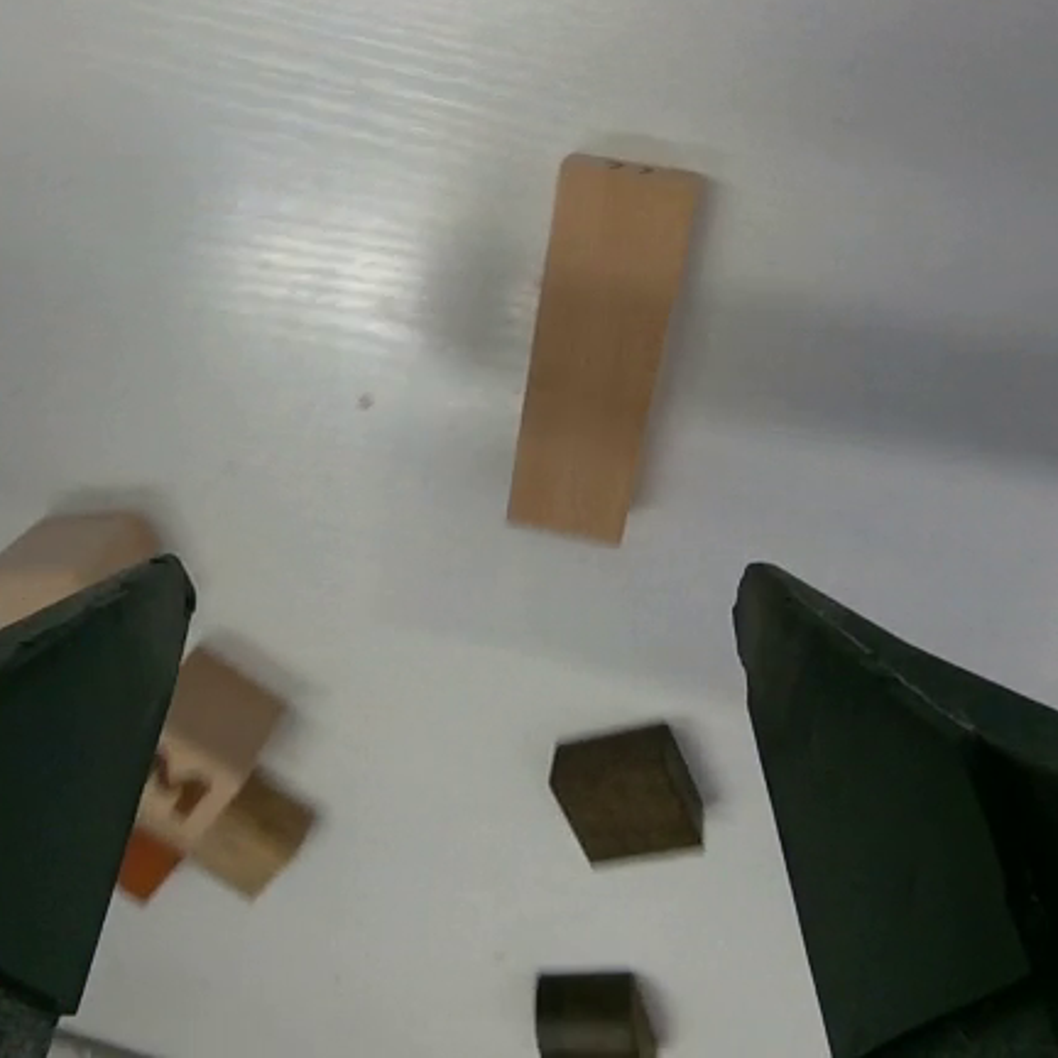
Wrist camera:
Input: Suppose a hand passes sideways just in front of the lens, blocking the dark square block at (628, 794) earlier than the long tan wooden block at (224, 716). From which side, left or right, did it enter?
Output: Right
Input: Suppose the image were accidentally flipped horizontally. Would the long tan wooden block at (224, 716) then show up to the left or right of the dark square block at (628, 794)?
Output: Right
